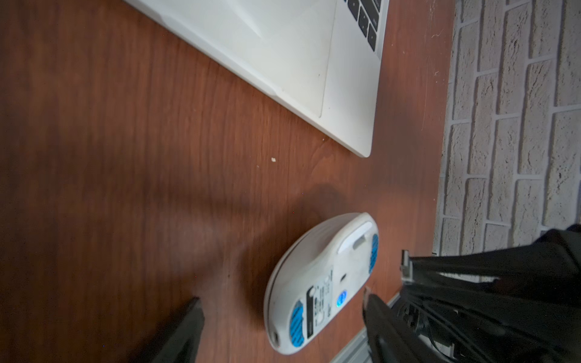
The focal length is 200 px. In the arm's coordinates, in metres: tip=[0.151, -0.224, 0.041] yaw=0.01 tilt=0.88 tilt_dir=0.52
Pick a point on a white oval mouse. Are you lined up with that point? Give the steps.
White oval mouse: pixel (323, 269)
Spot straight below the gripper: (247, 278)
Offset right in the picture ≈ 0.031 m
Offset up in the picture ≈ 0.005 m
Picture right, in the arm's axes = (cos(yaw), sin(yaw)) = (cos(0.01), sin(0.01)) = (1.000, 0.010)
Picture up, in the arm's axes = (-sin(yaw), cos(yaw)) = (-0.010, 1.000)
Move = offset right × picture right + offset up × picture up = 0.031 × (1.000, 0.010) + 0.005 × (-0.010, 1.000) = (0.031, 0.005) m
New position = tip + move = (0.151, -0.224) + (0.031, 0.005) = (0.182, -0.219) m
Length of the move = √(0.031² + 0.005²) = 0.031 m
Lined up (within 0.02 m)? 0.031 ≥ 0.02, so no
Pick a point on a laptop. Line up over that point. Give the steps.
Laptop: pixel (303, 48)
Spot straight below the gripper: (247, 278)
Offset right in the picture ≈ 0.037 m
Offset up in the picture ≈ 0.128 m
Picture right, in the arm's axes = (cos(yaw), sin(yaw)) = (cos(0.01), sin(0.01)) = (1.000, 0.010)
Picture up, in the arm's axes = (-sin(yaw), cos(yaw)) = (-0.010, 1.000)
Move = offset right × picture right + offset up × picture up = 0.037 × (1.000, 0.010) + 0.128 × (-0.010, 1.000) = (0.036, 0.128) m
New position = tip + move = (0.151, -0.224) + (0.036, 0.128) = (0.187, -0.096) m
Length of the move = √(0.036² + 0.128²) = 0.133 m
Lined up already (within 0.02 m)? 0.133 ≥ 0.02, so no
